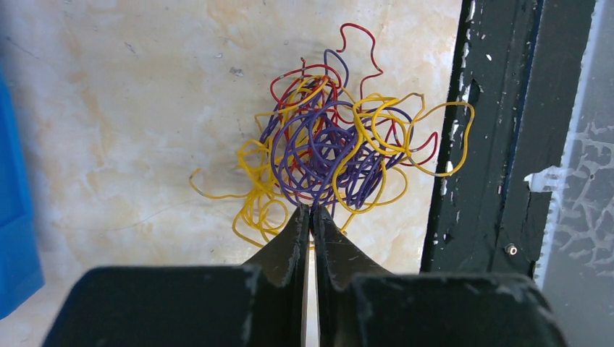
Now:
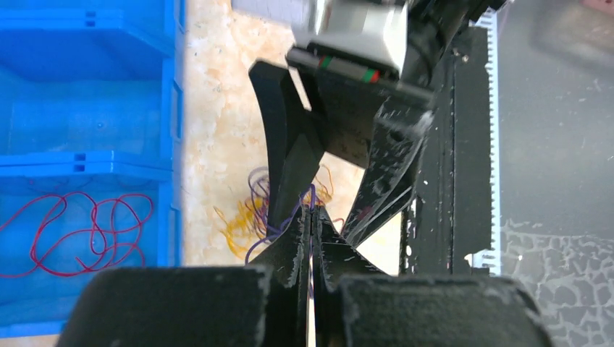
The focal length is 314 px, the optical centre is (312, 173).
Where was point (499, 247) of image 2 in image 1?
[568, 163]
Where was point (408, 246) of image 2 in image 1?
[449, 162]
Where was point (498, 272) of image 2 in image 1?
[561, 197]
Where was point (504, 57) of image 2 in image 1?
out of view
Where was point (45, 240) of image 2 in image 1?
out of view
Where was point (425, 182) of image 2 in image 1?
[488, 57]
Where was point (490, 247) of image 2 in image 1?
[559, 163]
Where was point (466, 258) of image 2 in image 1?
[526, 179]
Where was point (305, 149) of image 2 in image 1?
moved
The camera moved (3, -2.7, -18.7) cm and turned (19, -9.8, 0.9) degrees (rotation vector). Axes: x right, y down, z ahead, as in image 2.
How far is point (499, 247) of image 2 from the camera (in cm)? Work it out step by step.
Same point in image 1: (568, 163)
Lens distortion: small
With the camera's turn undone = (568, 163) rotated by (-19, 9.8, -0.9) degrees = (691, 273)
Parallax in x = 691 − 499 = 192 px
Pixels from centre = 691 − 312 = 379 px
Depth = (focal length × move right − pixels from centre × move ahead) / parallax = (314 × 3 − 379 × (-18.7)) / 192 = (942 − (-7087.3)) / 192 = 8029.3 / 192 = 41.8 cm
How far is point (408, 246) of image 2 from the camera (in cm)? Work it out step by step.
Same point in image 1: (449, 162)
Lens distortion: small
With the camera's turn undone = (449, 162) rotated by (-19, 9.8, -0.9) degrees = (528, 271)
Parallax in x = 528 − 408 = 120 px
Pixels from centre = 528 − 312 = 216 px
Depth = (focal length × move right − pixels from centre × move ahead) / parallax = (314 × 3 − 216 × (-18.7)) / 120 = (942 − (-4039.2)) / 120 = 4981.2 / 120 = 41.5 cm
